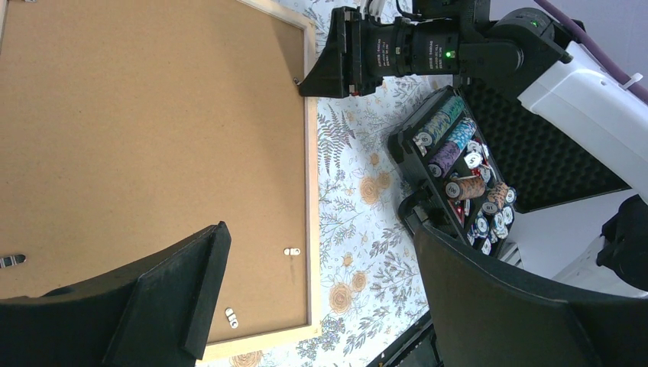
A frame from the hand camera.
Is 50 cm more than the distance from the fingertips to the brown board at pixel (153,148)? yes
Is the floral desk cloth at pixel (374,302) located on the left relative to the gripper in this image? no
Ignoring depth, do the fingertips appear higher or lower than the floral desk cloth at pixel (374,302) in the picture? higher
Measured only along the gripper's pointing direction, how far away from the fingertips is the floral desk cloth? approximately 10.5 cm
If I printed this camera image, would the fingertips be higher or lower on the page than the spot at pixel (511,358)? higher
